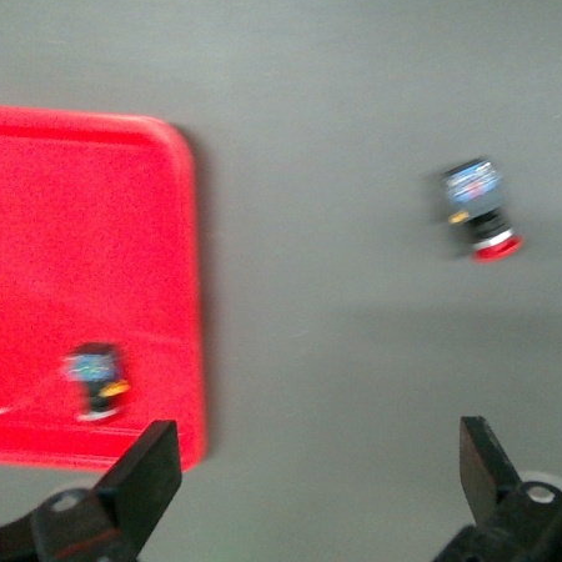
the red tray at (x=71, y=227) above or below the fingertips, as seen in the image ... above
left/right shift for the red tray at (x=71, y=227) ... 231 millimeters left
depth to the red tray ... 413 millimeters
